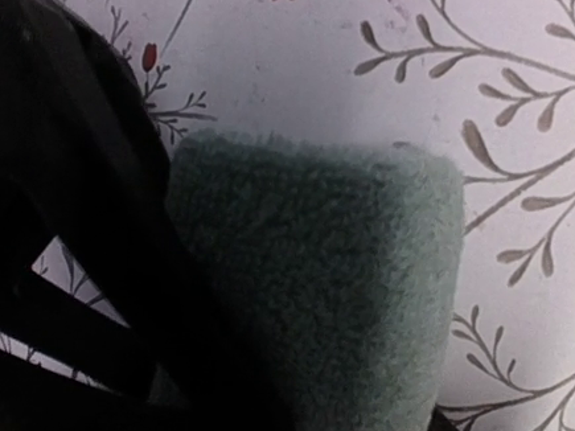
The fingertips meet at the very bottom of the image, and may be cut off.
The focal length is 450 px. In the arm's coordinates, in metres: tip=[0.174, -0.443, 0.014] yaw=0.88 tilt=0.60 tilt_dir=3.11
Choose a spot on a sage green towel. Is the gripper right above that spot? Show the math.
Sage green towel: at (325, 246)
Spot straight below the gripper: (272, 411)
Offset right in the picture ~ 0.020 m
Offset up in the picture ~ 0.043 m
Picture right, in the arm's axes = (cos(yaw), sin(yaw)) = (cos(0.88), sin(0.88)) = (0.637, 0.771)
Picture up, in the arm's axes = (-sin(yaw), cos(yaw)) = (-0.771, 0.637)
Move = offset right * picture right + offset up * picture up = 0.020 * (0.637, 0.771) + 0.043 * (-0.771, 0.637) = (-0.020, 0.043) m
Goal = tip + move = (0.174, -0.443) + (-0.020, 0.043) = (0.154, -0.400) m
Distance to move = sqrt((-0.020)**2 + 0.043**2) = 0.047 m
Lined up (within 0.02 m)? 0.047 >= 0.02, so no
